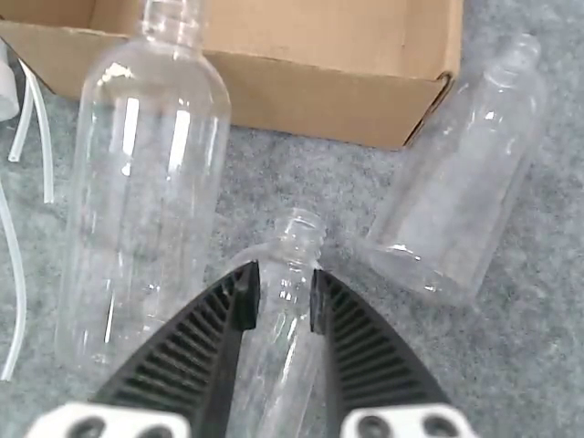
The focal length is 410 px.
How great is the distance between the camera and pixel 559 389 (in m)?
0.15

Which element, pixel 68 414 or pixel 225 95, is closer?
pixel 68 414

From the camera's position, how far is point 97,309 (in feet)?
0.50

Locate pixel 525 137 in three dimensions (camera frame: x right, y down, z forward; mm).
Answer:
(92, -34, 170)

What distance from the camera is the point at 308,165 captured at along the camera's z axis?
0.17 meters

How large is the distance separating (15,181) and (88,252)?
4.8cm

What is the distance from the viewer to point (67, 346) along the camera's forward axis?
0.496ft

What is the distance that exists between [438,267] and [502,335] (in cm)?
3.4

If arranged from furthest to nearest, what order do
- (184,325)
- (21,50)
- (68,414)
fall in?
(21,50) → (184,325) → (68,414)

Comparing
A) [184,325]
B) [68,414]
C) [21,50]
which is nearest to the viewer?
[68,414]

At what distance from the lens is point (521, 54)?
7.03 inches

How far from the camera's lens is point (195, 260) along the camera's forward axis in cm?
15.8

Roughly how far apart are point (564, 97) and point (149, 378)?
18.9 cm

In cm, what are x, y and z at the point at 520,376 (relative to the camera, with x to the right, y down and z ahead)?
(8.1, 5.8, 15.2)

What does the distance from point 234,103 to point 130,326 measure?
0.306 feet

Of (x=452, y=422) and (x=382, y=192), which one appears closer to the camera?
(x=452, y=422)

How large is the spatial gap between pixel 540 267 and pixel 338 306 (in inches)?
3.73

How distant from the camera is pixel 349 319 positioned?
0.11 m

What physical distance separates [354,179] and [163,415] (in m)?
0.12

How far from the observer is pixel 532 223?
0.535ft

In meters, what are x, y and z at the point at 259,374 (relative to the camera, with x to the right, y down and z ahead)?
(-0.015, 0.056, 0.149)

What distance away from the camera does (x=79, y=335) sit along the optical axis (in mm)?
151
